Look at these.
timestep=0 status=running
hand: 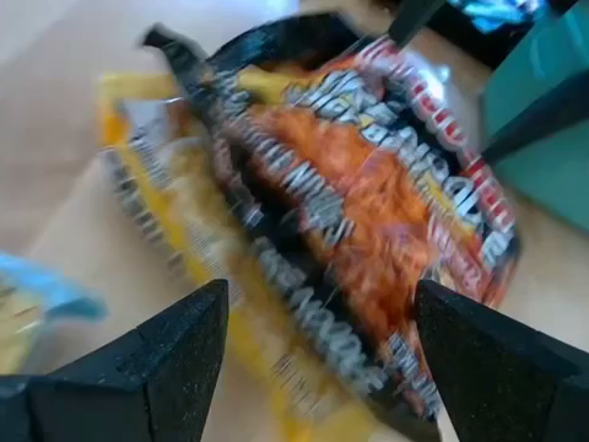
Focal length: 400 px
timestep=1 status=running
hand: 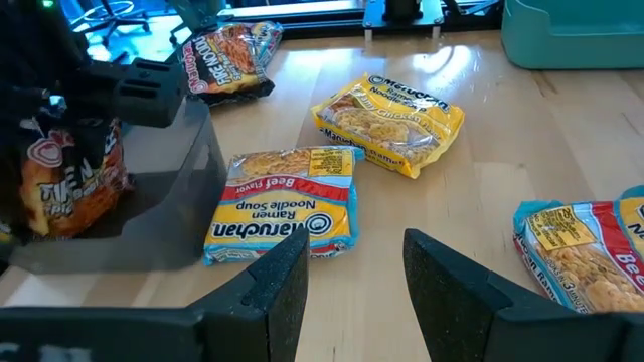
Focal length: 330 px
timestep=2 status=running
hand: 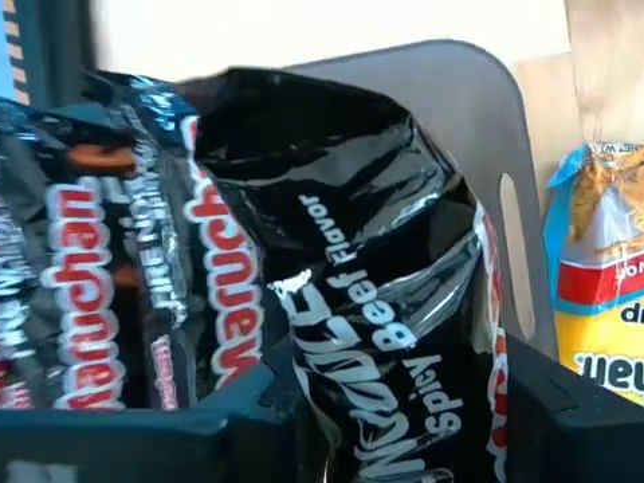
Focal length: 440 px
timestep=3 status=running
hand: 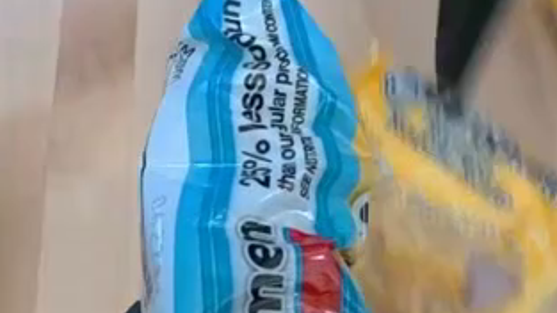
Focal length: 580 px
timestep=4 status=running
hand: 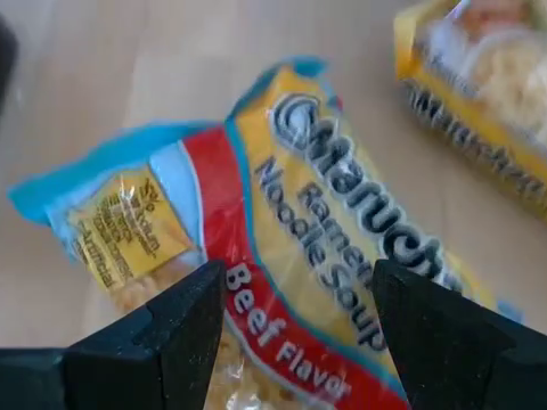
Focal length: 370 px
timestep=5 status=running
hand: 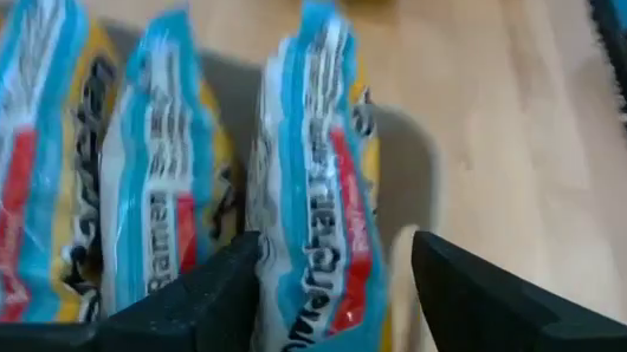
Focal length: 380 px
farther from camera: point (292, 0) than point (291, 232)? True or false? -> true
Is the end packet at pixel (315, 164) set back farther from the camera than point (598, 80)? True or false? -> false
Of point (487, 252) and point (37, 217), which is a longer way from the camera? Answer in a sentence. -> When point (487, 252) and point (37, 217) are compared by camera distance, the farther is point (487, 252).
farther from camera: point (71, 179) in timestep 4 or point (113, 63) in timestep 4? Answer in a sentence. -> Of point (71, 179) in timestep 4 and point (113, 63) in timestep 4, the camera is farther from point (113, 63) in timestep 4.
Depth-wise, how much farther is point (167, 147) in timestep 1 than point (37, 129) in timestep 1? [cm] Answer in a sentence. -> The extra depth of point (167, 147) in timestep 1 over point (37, 129) in timestep 1 is 12 cm.
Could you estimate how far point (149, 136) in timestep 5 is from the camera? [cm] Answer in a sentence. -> Point (149, 136) in timestep 5 lies at roughly 10 cm from the camera.
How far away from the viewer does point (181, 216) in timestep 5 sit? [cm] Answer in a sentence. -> Measured from the camera, point (181, 216) in timestep 5 is 10 cm away.
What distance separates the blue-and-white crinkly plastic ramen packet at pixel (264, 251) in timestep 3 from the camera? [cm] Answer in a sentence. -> The camera is separated from the blue-and-white crinkly plastic ramen packet at pixel (264, 251) in timestep 3 by 7 cm.
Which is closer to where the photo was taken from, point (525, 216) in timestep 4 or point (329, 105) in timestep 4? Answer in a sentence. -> Checking point (525, 216) in timestep 4 against point (329, 105) in timestep 4, the one with less depth is point (329, 105) in timestep 4.
